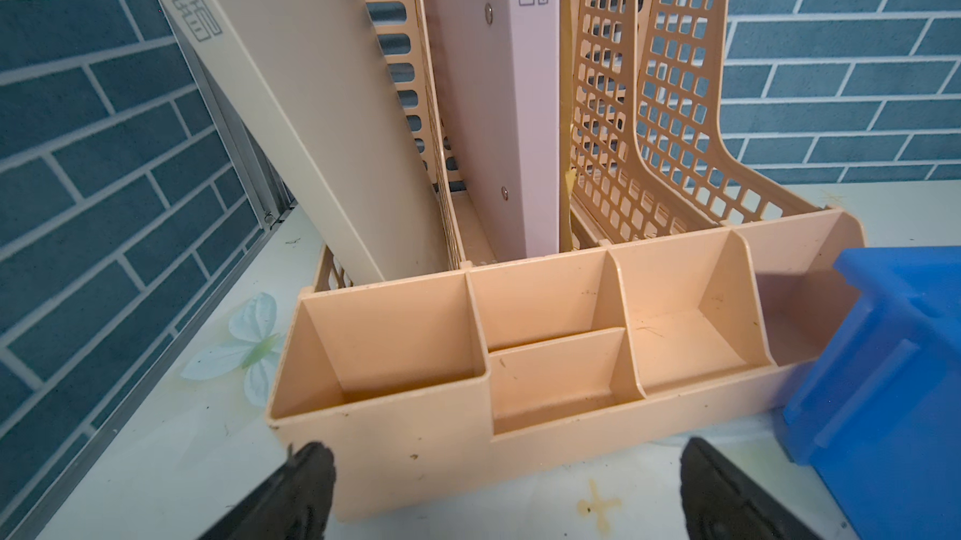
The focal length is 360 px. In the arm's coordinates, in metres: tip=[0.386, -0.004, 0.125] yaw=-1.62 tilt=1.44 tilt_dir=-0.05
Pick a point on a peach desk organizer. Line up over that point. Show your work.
Peach desk organizer: at (558, 397)
Going straight down, the gripper lands: below the image
Gap right in the image ≈ 0.032 m
Gap up in the image ≈ 0.079 m
Image right, in the arm's axes = (cos(yaw), sin(yaw)) = (cos(-1.62), sin(-1.62)) = (-0.049, -0.999)
Image up, in the arm's axes = (-sin(yaw), cos(yaw)) = (0.999, -0.049)
Move = gap right × image right + gap up × image up = 0.032 × (-0.049, -0.999) + 0.079 × (0.999, -0.049) = (0.077, -0.036) m
Goal = tip + move = (0.386, -0.004) + (0.077, -0.036) = (0.463, -0.040) m
Distance to move = √(0.077² + (-0.036)²) = 0.085 m
Lined up before moving (within 0.02 m)? 0.085 ≥ 0.02, so no
